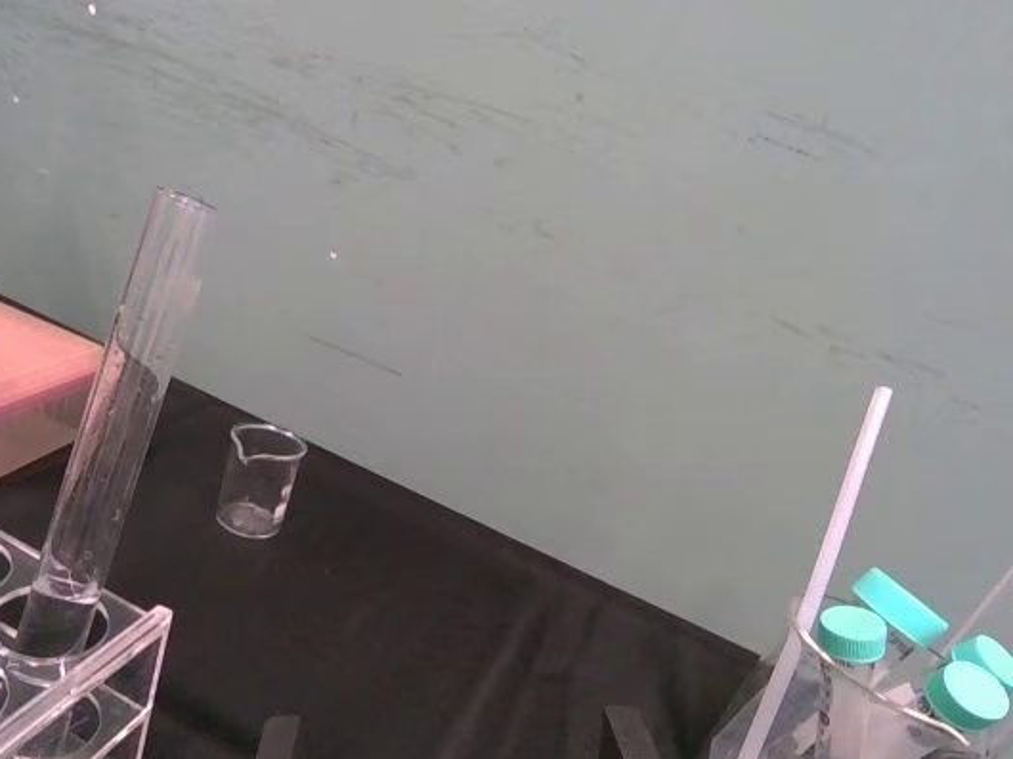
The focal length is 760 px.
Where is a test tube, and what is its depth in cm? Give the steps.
Position in the image: (165, 285)
Edges: (42, 656), (192, 198)
Size in the image = sqrt((192 - 42)^2 + (656 - 198)^2) = 482 px
True size: about 12.7 cm
Distance from the camera = focal length * true size / size in the image = 760 * 12.7 / 482 = 20.0 cm
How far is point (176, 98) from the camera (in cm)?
75.6
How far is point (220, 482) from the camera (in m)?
0.429
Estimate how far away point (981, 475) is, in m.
0.632
